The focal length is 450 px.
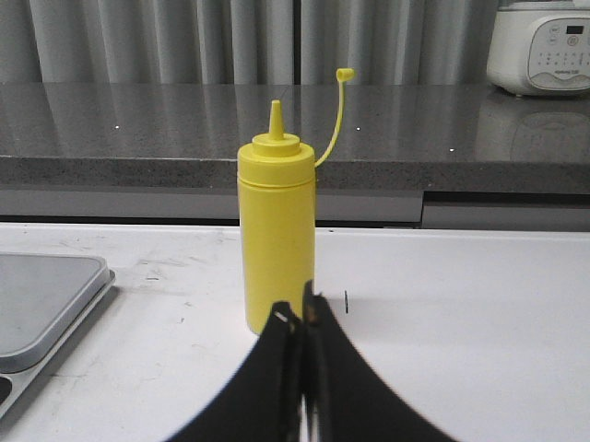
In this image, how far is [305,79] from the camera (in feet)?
3.573

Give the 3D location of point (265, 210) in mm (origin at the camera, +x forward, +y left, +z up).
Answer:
(342, 20, 0)

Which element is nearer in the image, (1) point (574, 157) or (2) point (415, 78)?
(1) point (574, 157)

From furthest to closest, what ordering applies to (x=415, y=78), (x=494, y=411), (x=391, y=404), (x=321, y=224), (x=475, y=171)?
1. (x=415, y=78)
2. (x=321, y=224)
3. (x=475, y=171)
4. (x=494, y=411)
5. (x=391, y=404)

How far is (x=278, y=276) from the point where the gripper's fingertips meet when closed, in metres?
0.254

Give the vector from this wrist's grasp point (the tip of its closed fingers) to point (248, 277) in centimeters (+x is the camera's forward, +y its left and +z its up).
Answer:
(26.6, 4.0, -2.5)

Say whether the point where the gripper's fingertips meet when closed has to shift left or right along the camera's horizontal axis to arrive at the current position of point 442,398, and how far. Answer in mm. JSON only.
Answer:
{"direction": "right", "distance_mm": 108}

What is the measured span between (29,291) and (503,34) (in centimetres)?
81.2

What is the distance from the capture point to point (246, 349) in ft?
1.270

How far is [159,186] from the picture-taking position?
58.2 centimetres

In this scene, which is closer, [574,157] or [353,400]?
[353,400]

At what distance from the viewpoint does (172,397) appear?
1.116 feet

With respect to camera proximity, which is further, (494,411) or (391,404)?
(494,411)

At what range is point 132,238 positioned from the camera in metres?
0.575

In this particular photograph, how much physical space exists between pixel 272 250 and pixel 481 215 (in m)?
0.343

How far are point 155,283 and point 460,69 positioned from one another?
32.54 inches

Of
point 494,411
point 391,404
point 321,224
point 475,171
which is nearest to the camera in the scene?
point 391,404

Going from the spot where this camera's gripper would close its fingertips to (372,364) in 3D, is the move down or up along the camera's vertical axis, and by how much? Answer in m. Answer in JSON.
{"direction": "down", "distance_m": 0.093}

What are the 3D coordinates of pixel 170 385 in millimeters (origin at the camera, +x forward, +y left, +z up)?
(351, 94, -135)

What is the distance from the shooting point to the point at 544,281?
476 mm

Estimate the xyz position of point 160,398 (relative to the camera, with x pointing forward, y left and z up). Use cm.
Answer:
(33.9, 9.7, -14.0)

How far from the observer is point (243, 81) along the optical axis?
1120mm

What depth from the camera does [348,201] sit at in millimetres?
590

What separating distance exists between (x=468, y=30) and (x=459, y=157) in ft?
1.765

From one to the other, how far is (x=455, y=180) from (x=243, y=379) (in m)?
0.516

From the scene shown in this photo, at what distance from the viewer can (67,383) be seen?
1.158 ft

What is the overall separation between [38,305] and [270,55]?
853 millimetres
